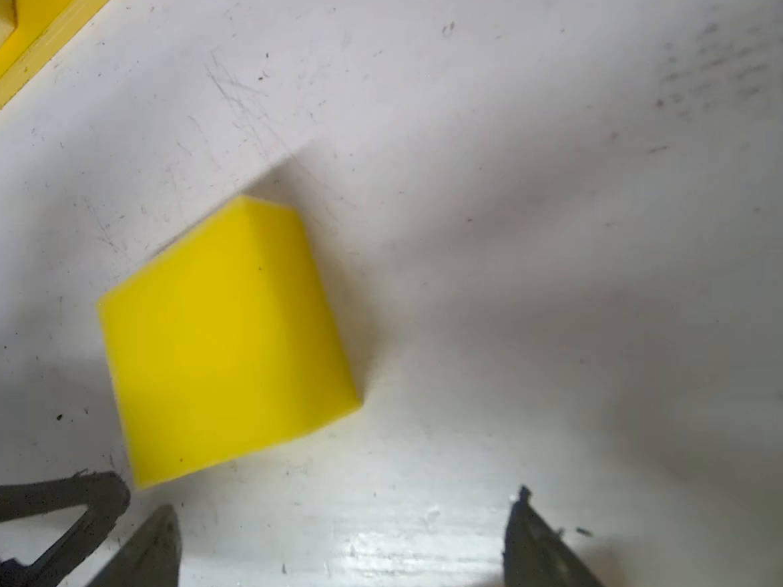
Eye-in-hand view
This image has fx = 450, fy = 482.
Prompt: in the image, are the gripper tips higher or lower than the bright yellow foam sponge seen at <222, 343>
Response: lower

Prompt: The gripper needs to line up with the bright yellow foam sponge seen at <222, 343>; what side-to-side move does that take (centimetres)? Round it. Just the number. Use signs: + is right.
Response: -4

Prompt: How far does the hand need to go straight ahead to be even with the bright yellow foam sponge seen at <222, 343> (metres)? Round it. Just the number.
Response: 0.06

